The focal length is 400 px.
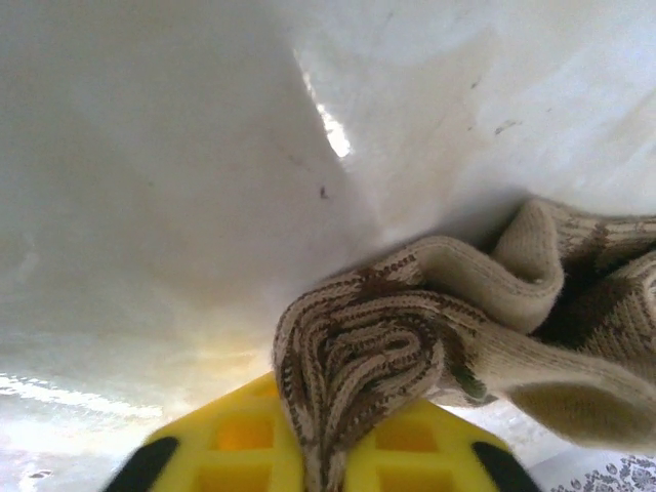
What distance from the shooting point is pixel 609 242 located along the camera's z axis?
0.095 metres

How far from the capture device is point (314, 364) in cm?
7.5

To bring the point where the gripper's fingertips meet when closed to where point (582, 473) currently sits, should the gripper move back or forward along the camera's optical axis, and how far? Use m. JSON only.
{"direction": "forward", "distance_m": 0.556}

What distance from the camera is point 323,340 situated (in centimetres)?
7.9

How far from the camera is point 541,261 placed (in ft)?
0.253

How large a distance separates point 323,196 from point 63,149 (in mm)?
35

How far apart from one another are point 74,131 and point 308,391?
0.053 meters

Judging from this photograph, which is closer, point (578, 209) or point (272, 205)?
point (272, 205)

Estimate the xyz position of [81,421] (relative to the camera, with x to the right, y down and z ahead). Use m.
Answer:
(-0.054, 0.039, 0.090)

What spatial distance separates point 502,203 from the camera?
0.262 feet

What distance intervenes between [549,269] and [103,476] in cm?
13.1

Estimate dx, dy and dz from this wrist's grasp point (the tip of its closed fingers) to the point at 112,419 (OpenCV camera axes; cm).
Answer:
(-5.0, 0.6, 0.0)

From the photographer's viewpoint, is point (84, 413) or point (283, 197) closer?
point (283, 197)

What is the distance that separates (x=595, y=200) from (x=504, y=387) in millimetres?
47

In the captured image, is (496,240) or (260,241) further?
(496,240)

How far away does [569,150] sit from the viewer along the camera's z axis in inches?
2.92

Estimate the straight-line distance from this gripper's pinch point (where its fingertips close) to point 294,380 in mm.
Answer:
25

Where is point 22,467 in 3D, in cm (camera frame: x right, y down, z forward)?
(-7.3, 5.3, 9.7)

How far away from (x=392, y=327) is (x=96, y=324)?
0.054 m

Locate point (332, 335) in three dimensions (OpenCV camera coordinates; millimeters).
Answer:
(2, 17, 80)

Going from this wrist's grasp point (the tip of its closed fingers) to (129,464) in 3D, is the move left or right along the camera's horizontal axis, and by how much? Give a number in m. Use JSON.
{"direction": "left", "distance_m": 0.028}

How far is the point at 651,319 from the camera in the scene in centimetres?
8.7

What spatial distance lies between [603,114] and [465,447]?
0.201 feet

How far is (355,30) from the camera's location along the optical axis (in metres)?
0.046

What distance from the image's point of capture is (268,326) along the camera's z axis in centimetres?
8.5
